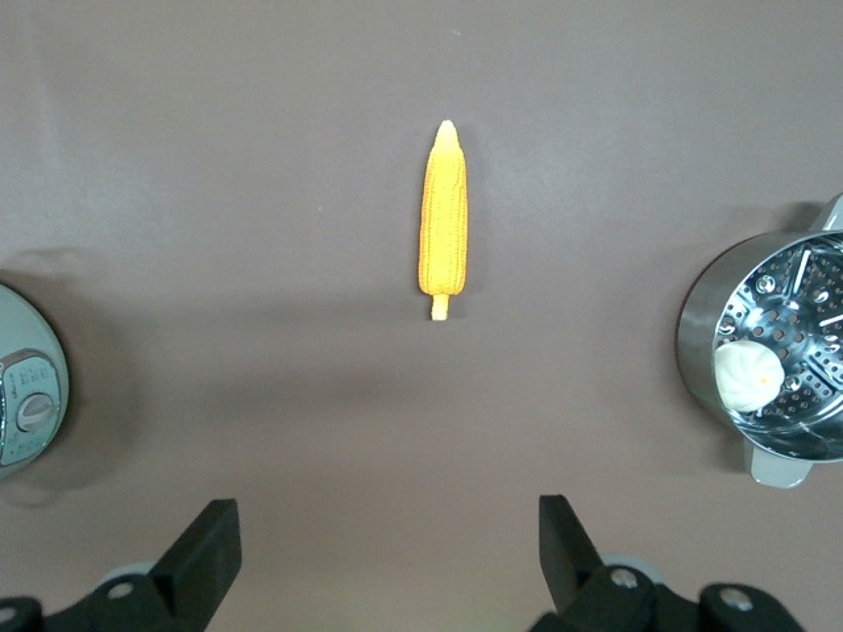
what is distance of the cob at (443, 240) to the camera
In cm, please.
52.7 cm
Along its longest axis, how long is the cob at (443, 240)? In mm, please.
207 mm
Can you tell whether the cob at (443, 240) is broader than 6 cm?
no
